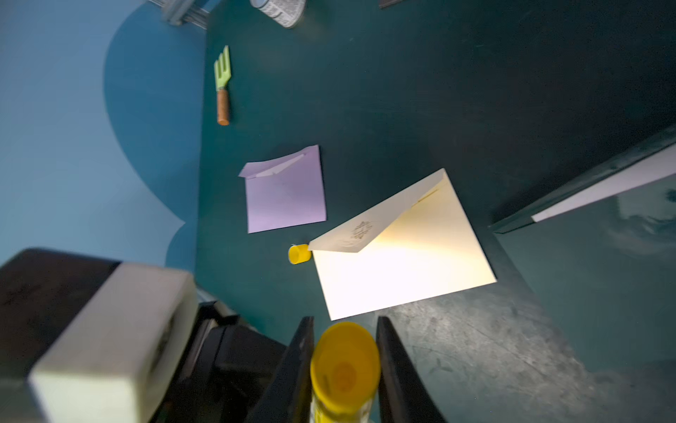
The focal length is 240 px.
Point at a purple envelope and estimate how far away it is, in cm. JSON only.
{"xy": [286, 194], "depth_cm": 41.3}
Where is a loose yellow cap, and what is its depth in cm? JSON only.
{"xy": [300, 252], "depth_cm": 36.5}
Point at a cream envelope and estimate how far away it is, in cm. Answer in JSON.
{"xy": [402, 263], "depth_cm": 27.6}
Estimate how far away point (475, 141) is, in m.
0.233
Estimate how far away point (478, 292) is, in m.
0.227
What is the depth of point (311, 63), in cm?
38.4
